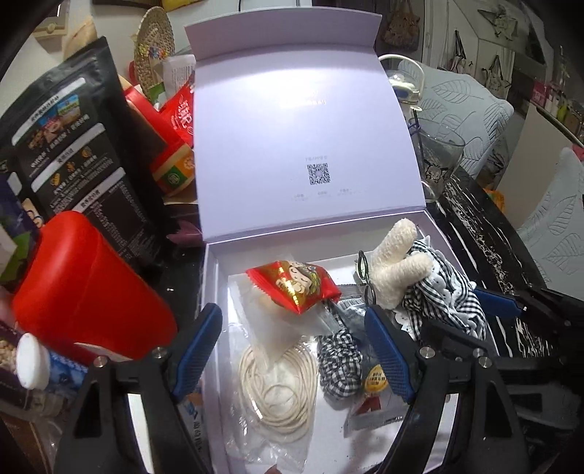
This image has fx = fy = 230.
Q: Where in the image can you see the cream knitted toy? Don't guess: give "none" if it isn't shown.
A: column 398, row 266
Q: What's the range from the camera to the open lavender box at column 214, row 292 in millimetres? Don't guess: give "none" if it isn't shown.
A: around 177mm
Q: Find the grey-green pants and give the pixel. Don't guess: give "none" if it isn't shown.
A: none
